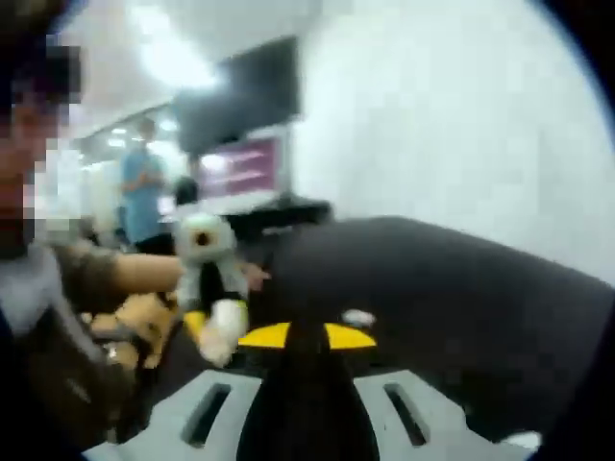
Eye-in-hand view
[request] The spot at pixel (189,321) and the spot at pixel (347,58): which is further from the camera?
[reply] the spot at pixel (347,58)
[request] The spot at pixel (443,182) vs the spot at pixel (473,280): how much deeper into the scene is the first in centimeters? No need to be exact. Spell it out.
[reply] thirty centimetres
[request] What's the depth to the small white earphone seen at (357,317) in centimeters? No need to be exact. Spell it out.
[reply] twenty centimetres
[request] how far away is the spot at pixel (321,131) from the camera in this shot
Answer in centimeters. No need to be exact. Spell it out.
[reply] one hundred thirty-six centimetres
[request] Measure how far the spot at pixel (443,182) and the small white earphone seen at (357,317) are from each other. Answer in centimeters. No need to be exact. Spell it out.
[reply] fifty-five centimetres
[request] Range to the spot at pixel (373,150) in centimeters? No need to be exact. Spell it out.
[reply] eighty-six centimetres
